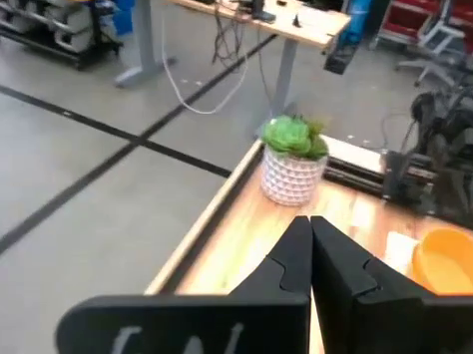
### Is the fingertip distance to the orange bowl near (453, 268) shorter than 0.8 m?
yes

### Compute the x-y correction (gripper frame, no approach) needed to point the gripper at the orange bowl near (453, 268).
right 0.230 m; down 0.219 m

